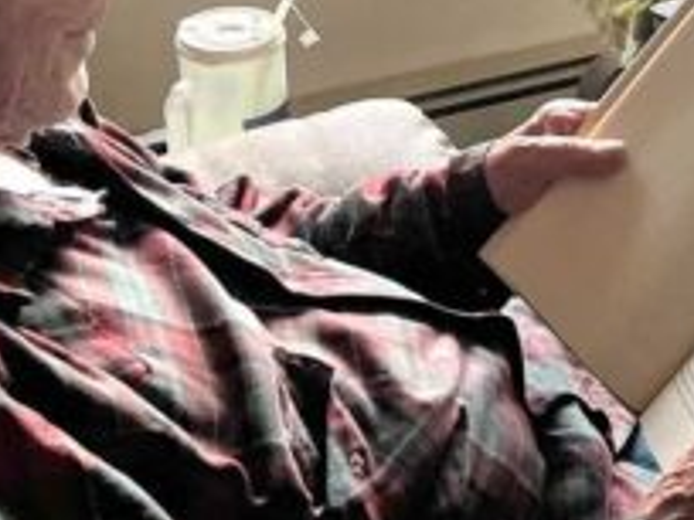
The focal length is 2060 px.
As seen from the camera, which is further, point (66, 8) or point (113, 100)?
point (113, 100)

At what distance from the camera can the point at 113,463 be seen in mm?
1079

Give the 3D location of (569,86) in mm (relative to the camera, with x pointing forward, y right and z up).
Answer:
(2750, 299, 233)

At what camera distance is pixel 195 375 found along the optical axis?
1171mm

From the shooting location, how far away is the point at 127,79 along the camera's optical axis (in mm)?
2514

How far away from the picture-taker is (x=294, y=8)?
100 inches

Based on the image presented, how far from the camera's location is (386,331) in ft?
4.38

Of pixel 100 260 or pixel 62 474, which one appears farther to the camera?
pixel 100 260

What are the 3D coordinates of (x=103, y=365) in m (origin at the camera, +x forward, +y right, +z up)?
(1.13, -0.13, -0.06)

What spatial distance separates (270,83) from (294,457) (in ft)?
3.13

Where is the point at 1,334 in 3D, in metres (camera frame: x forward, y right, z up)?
(1.08, -0.18, -0.04)

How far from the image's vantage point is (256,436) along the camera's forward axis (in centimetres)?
116

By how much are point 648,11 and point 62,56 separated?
3.81ft

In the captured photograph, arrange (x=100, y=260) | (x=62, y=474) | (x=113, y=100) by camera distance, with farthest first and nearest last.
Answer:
1. (x=113, y=100)
2. (x=100, y=260)
3. (x=62, y=474)

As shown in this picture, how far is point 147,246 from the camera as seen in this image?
126cm

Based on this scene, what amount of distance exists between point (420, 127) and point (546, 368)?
0.34m

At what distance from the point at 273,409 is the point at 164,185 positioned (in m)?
0.23

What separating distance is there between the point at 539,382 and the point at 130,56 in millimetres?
1213

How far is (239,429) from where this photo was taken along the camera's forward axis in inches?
45.9

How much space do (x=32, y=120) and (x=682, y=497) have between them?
0.42 m

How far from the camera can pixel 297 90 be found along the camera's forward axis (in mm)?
2621

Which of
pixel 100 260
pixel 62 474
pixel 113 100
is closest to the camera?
pixel 62 474
